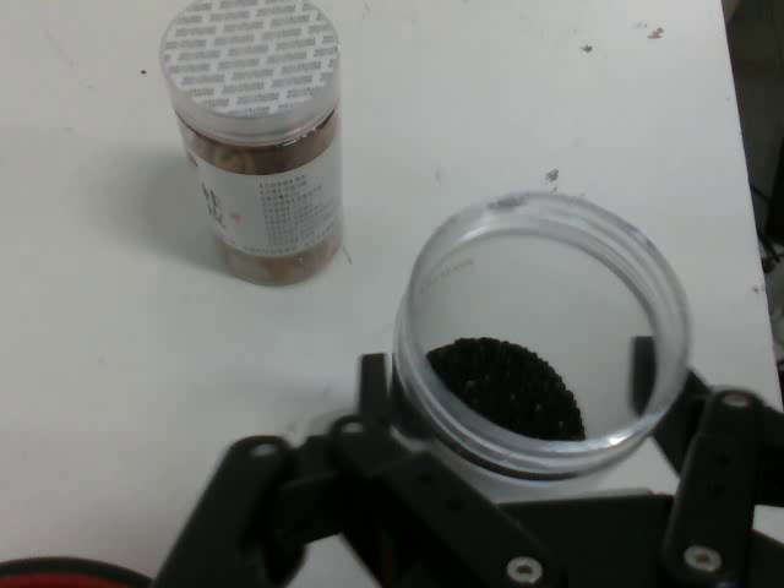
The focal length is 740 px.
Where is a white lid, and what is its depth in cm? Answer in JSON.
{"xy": [249, 66], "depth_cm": 26.2}
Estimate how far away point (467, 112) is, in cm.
41.3
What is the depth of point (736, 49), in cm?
120.8
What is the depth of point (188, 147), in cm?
28.5
